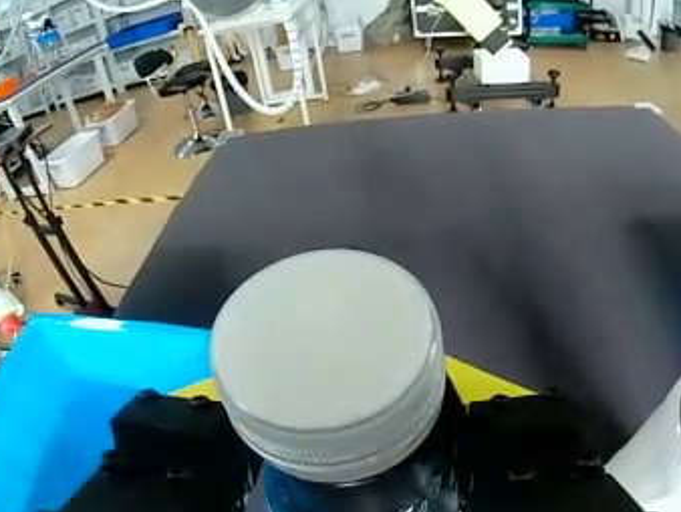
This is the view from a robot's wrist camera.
I'd like the distance from the camera to the grey cap at (329, 363).
The grey cap at (329, 363) has a depth from the camera of 2.7 in.
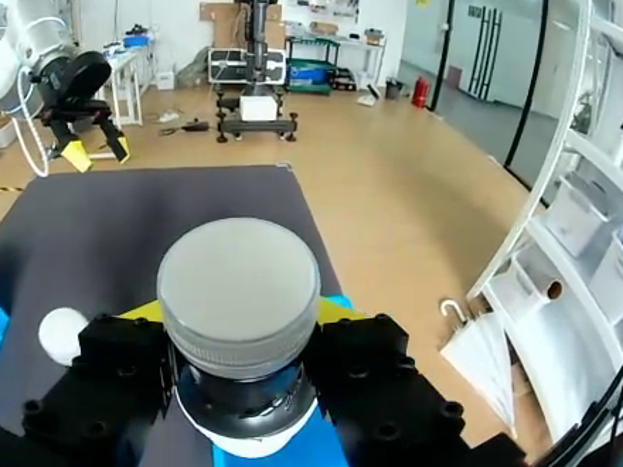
I'd like the distance from the camera to the pale round cap at (64, 334).
The pale round cap at (64, 334) has a depth from the camera of 5.6 in.
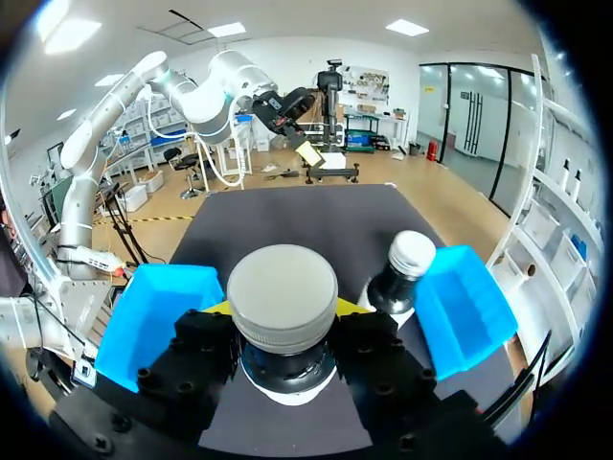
I'd like the distance from the camera to the spot at pixel (349, 98).
The spot at pixel (349, 98) has a depth from the camera of 140.6 in.
